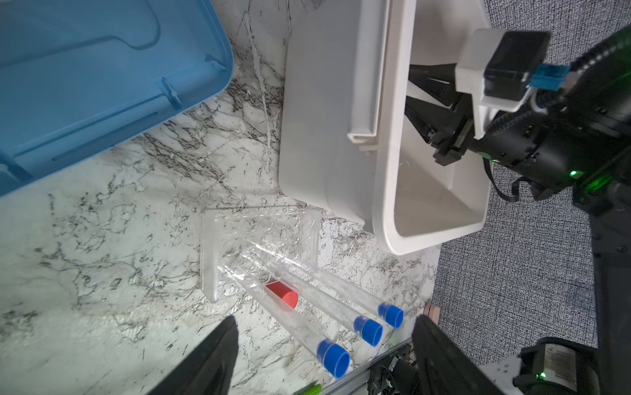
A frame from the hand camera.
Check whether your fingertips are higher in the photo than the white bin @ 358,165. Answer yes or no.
No.

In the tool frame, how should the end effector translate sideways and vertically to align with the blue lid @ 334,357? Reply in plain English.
In the end effector's frame, pointing the fingers straight at the blue lid @ 334,357 calls for a shift of 7mm to the right and 59mm down.

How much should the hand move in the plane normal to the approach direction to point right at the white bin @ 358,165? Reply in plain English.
The alignment correction needed for the white bin @ 358,165 in the gripper frame is 28mm to the right and 37mm up.

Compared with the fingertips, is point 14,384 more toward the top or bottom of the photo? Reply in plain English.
Point 14,384 is nearer the bottom of the photo than the fingertips.

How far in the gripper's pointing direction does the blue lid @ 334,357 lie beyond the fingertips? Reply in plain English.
The forward distance from the fingertips along the gripper's pointing direction to the blue lid @ 334,357 is 24mm.

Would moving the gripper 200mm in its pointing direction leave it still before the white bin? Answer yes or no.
No

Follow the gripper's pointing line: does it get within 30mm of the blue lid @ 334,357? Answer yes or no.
No

